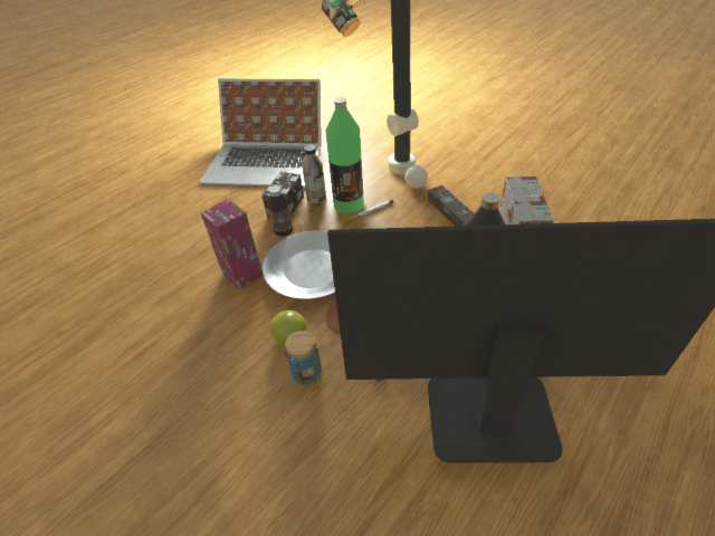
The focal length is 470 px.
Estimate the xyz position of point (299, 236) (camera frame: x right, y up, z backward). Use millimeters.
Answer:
(-150, 83, -1234)

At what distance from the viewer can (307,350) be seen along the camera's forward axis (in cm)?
87.5

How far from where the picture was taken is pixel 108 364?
3.285ft

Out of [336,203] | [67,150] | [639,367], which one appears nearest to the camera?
[639,367]

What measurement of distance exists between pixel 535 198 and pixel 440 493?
619mm

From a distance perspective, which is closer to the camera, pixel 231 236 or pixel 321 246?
pixel 231 236

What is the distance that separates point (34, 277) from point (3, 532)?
0.644 metres

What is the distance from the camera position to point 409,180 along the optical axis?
1.358 meters

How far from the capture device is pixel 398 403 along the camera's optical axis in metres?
0.900

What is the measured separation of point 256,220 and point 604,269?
37.43 inches

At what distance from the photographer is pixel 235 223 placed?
3.367 ft

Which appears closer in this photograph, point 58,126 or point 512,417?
point 512,417

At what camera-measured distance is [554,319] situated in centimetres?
66.7

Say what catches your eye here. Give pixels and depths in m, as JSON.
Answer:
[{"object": "box", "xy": [449, 206], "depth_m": 1.268}, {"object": "ball", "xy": [416, 176], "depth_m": 1.345}, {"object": "jar", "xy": [303, 357], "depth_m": 0.876}, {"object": "bottle", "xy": [279, 212], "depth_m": 1.217}]

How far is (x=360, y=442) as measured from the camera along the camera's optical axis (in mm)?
849

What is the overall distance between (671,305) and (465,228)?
1.066 ft

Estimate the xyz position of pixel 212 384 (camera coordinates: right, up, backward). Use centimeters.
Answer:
(-29.1, -23.4, -95.2)

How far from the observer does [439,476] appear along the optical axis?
80.0 cm
